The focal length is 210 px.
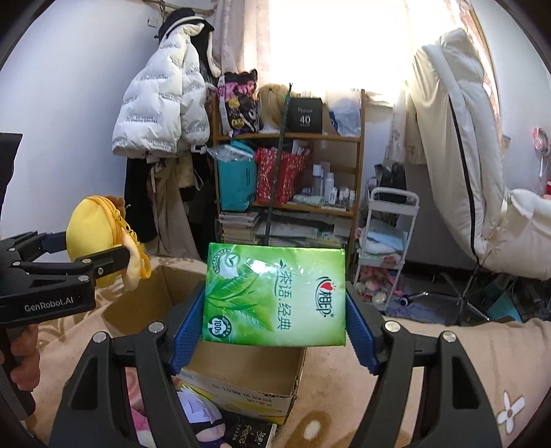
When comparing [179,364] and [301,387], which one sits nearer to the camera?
[179,364]

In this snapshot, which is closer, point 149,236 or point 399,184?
point 399,184

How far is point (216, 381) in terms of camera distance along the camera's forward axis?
0.472 ft

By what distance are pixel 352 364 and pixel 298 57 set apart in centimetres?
122.5

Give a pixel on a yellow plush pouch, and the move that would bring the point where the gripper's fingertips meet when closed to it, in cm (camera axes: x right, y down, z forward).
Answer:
[91, 234], offset (-14.4, -3.2, -0.9)

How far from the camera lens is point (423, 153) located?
79.2 cm

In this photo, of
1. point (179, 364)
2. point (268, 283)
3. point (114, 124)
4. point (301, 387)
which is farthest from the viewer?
point (114, 124)

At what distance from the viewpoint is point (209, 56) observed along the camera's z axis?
848 millimetres

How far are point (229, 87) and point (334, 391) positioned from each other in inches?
41.51

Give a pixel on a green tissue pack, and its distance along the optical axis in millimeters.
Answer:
(276, 296), 97 millimeters

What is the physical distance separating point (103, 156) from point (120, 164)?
12.6 centimetres

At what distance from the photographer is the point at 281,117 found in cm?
85.1

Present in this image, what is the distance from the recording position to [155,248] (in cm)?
104.8

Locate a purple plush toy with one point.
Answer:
(203, 417)

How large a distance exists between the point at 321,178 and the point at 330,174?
5.0cm

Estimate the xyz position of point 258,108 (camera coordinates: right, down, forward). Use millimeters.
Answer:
(-75, -580, 910)

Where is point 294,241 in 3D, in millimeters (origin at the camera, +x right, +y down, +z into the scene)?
(97, 60, 1036)

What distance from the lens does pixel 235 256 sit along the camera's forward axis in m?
0.104

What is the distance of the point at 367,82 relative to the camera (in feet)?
2.501

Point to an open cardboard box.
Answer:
(241, 386)

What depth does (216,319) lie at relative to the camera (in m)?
0.093

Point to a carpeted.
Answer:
[476,350]
